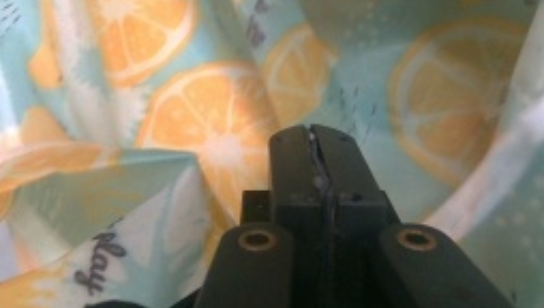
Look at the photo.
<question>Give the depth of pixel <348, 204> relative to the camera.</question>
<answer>7.9 cm</answer>
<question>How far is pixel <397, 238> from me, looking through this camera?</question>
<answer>7.1 cm</answer>
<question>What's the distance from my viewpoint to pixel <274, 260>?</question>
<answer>6.6 cm</answer>
